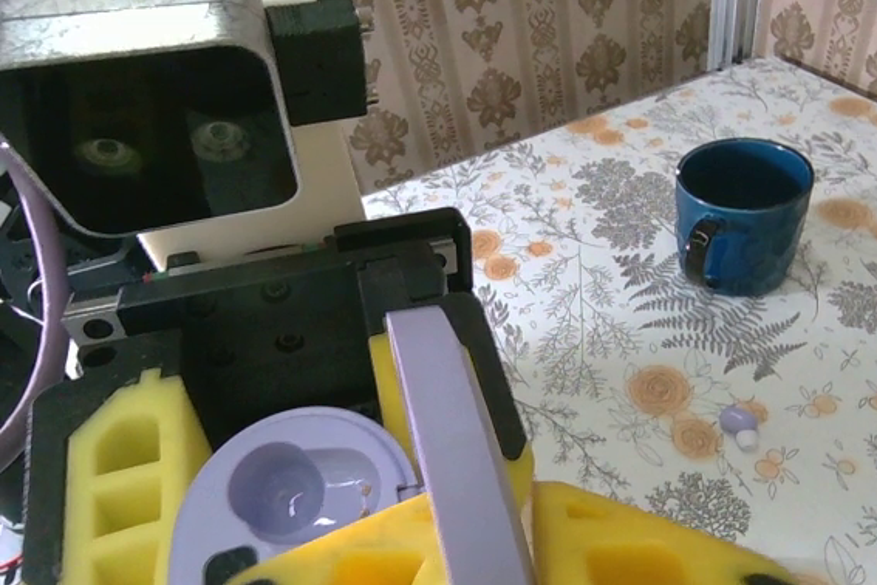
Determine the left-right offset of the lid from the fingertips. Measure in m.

About 0.005 m to the left.

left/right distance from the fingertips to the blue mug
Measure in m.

Estimate: 0.156 m to the right.

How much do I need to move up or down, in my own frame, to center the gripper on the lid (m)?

0.023 m up.

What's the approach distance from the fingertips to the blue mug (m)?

0.294 m along the approach axis.

